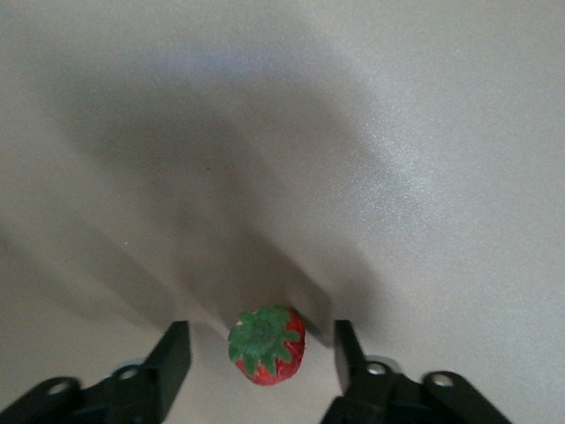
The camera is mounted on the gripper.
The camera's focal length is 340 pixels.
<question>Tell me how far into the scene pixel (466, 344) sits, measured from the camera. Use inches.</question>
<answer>approx. 6.1in</answer>
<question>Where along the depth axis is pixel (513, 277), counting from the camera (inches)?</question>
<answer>approx. 5.7in</answer>
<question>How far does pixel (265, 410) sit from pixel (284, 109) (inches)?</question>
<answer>approx. 5.6in</answer>
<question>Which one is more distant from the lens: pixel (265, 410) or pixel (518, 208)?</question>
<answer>pixel (265, 410)</answer>
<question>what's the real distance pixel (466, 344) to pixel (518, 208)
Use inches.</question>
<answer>approx. 2.6in</answer>
